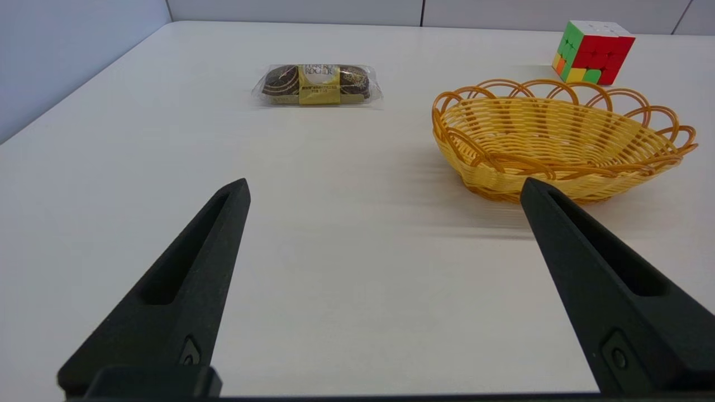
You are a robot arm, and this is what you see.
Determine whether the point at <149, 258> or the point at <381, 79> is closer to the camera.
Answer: the point at <149, 258>
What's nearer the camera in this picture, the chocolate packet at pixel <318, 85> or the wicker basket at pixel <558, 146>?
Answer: The wicker basket is the nearer one.
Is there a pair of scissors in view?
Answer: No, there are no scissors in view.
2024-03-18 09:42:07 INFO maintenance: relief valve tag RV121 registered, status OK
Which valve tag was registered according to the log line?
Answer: RV121
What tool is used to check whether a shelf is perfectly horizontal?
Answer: A spirit level
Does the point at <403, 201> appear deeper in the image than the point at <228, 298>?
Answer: yes
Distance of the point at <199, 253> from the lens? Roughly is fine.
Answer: 0.08 meters from the camera.
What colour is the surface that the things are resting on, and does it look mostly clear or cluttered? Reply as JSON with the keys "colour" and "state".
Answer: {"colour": "white", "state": "mostly clear"}
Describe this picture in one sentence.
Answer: Two dark gripper fingers reach over a white table holding a woven basket, a colourful puzzle cube and a clear-wrapped snack with dark brown pieces.
